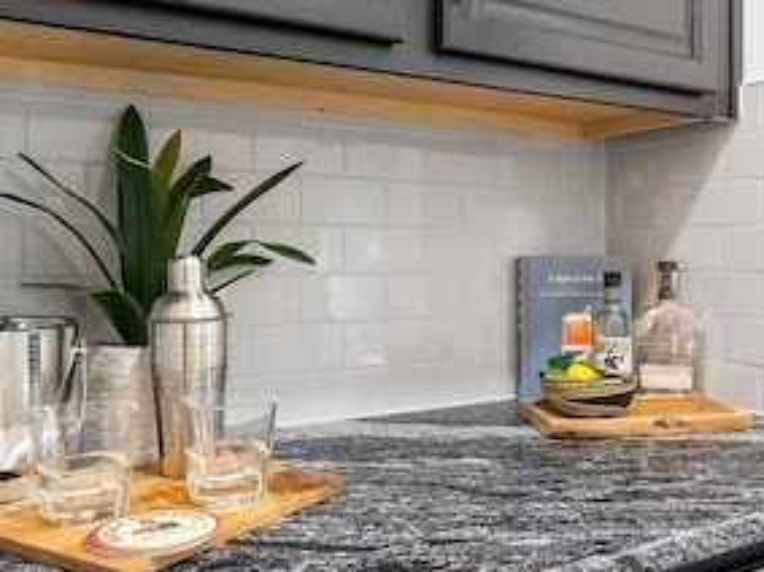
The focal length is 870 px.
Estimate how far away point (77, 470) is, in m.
0.89
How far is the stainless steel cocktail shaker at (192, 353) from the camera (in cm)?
106.2
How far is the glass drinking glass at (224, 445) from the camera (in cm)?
99.3
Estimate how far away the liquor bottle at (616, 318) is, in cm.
150.2
